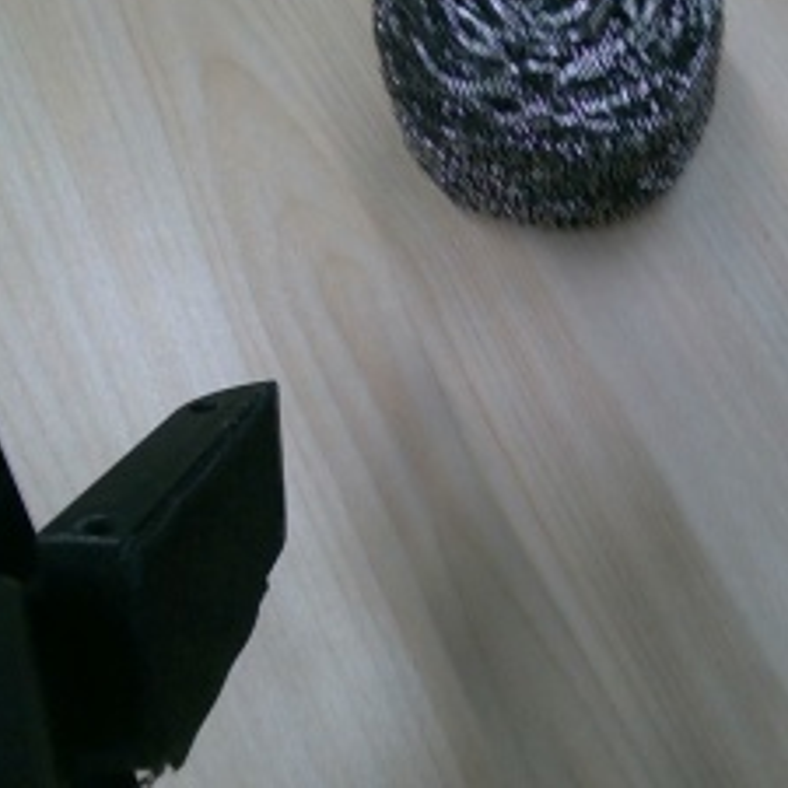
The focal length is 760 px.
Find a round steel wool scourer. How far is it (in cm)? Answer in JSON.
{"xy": [548, 43], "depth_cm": 11.4}
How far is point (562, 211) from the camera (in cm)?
13.6
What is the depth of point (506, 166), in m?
0.12
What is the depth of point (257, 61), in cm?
15.8
